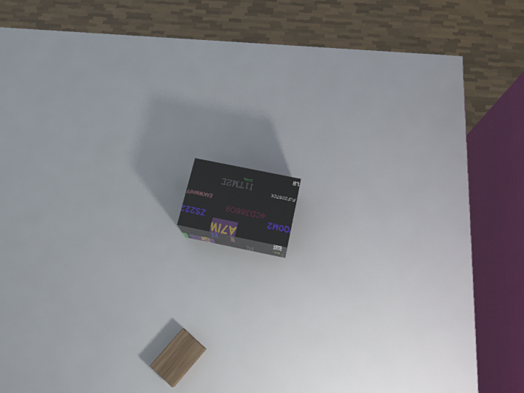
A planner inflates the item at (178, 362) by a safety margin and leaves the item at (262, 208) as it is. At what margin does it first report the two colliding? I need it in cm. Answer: 14.0
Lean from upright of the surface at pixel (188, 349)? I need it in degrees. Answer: 90
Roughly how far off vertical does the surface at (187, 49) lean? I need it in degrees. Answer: 90
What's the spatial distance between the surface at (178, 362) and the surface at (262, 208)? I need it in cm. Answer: 25.9
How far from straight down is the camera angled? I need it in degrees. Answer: 18
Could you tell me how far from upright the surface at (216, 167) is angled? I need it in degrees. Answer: 90
